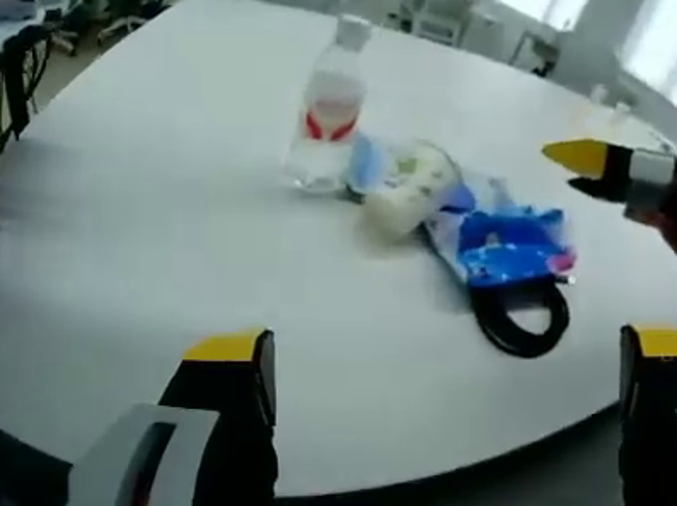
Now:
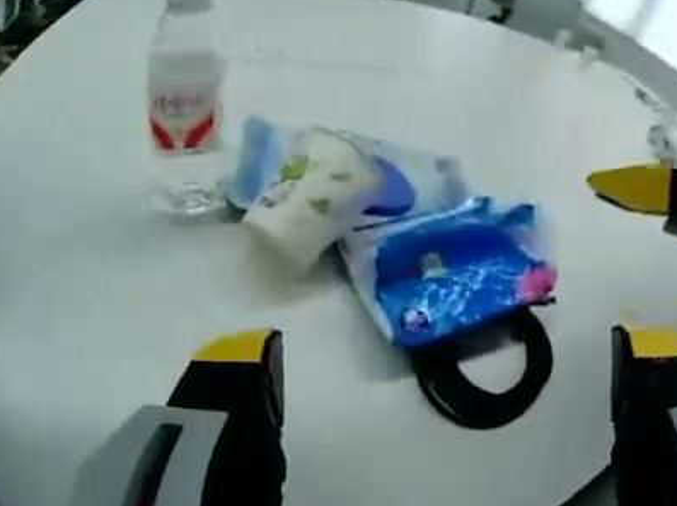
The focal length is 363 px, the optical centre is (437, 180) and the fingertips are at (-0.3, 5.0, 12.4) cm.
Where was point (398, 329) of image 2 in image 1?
[469, 276]
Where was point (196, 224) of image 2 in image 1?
[317, 197]
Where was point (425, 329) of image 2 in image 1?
[485, 279]
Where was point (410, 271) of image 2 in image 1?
[479, 242]
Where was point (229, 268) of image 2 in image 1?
[343, 231]
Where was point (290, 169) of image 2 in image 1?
[404, 165]
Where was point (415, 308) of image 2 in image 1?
[479, 266]
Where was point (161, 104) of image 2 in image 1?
[319, 106]
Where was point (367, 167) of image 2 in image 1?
[454, 172]
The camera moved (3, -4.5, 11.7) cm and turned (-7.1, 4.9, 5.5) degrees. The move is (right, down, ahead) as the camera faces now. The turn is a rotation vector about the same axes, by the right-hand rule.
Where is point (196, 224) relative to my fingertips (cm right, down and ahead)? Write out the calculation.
Same point in image 1: (317, 197)
Lens distortion: too large to triangulate
Depth: about 22.8 cm
Right of the camera: about -18.1 cm
Down from the camera: about 3.3 cm
Offset = (right, down, depth) - fingertips = (-18.1, 3.3, 22.8) - (-0.3, 5.0, 12.4) = (-17.8, -1.7, 10.4) cm
Would closing now pinch that exact spot? no
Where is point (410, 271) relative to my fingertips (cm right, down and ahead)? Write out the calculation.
Same point in image 1: (479, 242)
Lens distortion: small
Without the rotation = (479, 242) rotated by (7.1, -4.9, -5.5) degrees = (451, 193)
Parallax in y = 193 - 271 = -78 px
Pixels from centre = 193 - 180 = 13 px
Depth = (focal length * move down - pixels from centre * move ahead) / parallax = (363 * (-4.5) - 13 * 11.7) / (-78) = (-1633.5 - 152.1) / (-78) = -1785.6 / (-78) = 22.9 cm
Right of the camera: about -1.8 cm
Down from the camera: about 5.9 cm
Offset = (right, down, depth) - fingertips = (-1.8, 5.9, 22.9) - (-0.3, 5.0, 12.4) = (-1.5, 0.9, 10.5) cm
Would closing now pinch that exact spot? no
